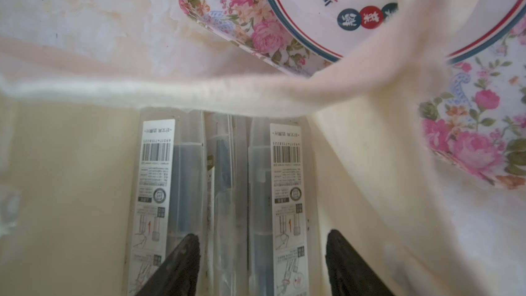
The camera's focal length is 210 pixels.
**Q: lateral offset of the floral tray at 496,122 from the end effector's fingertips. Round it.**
Close to 17 centimeters to the right.

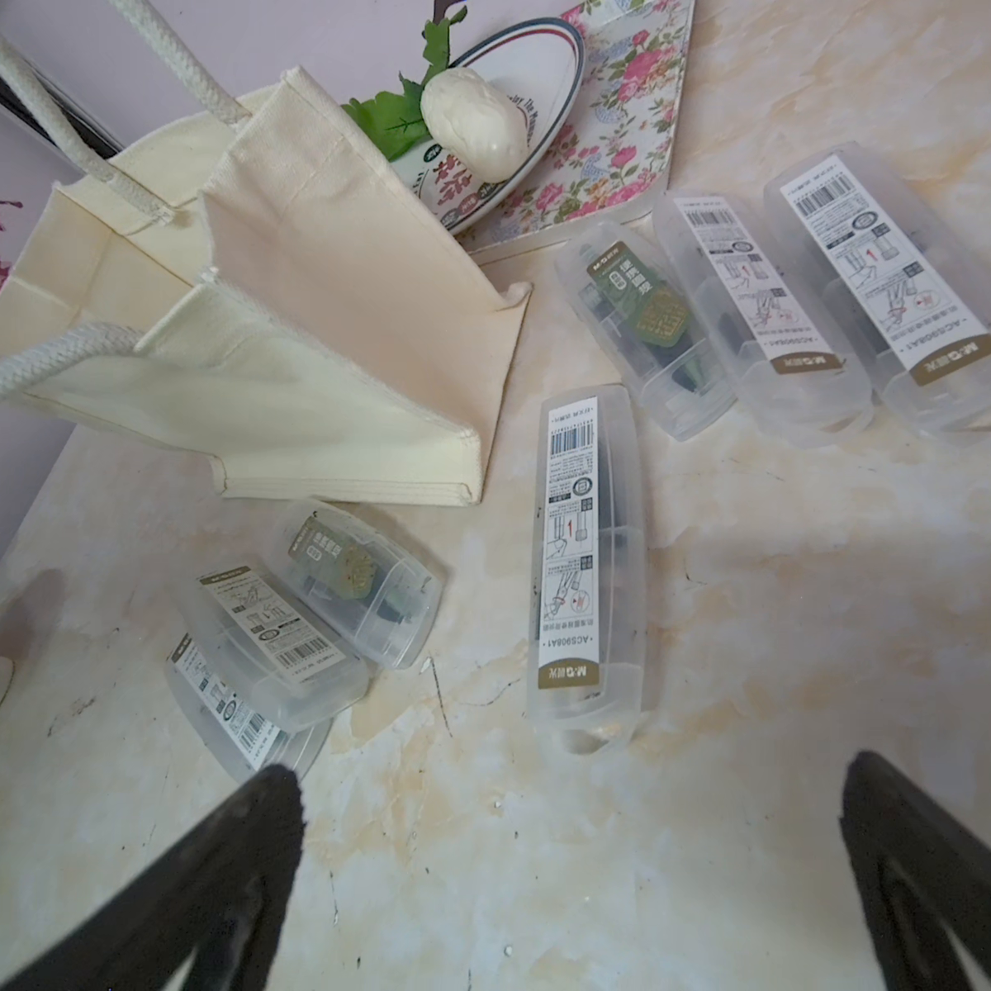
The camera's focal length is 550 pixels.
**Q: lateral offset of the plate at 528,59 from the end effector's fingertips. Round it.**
Close to 3 centimeters to the left.

